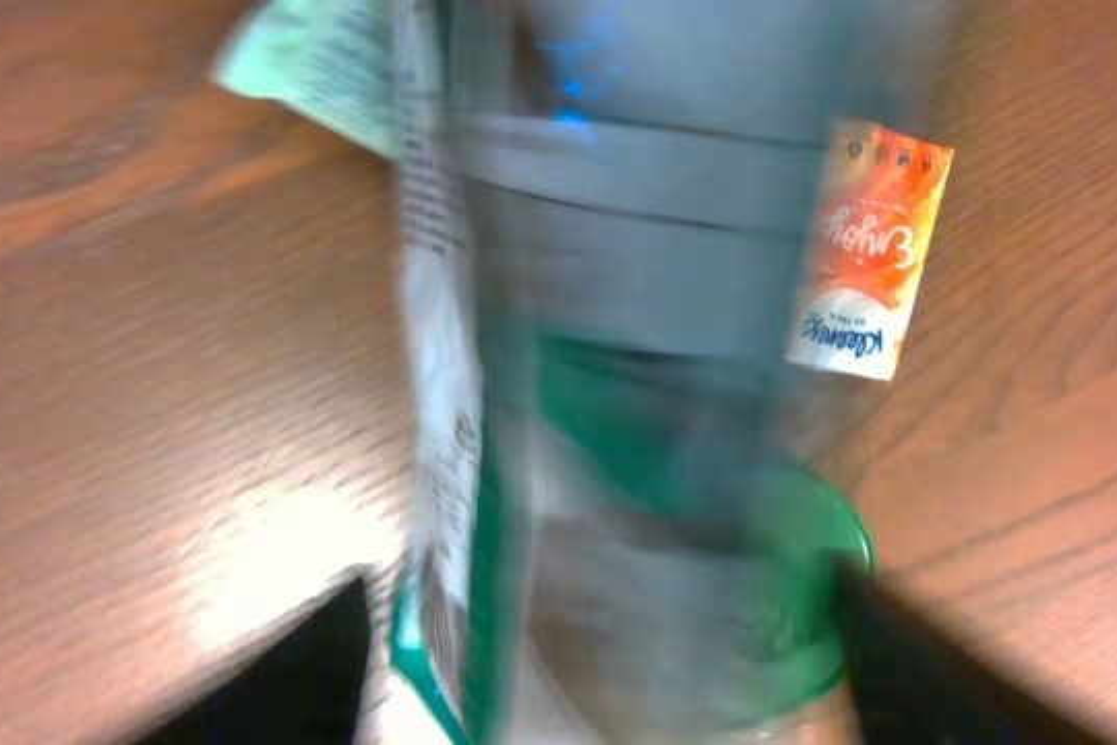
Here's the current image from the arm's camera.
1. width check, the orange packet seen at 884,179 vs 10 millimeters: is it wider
yep
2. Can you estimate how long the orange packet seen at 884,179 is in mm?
It's 70 millimeters long.
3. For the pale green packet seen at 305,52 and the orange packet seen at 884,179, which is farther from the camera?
That would be the orange packet.
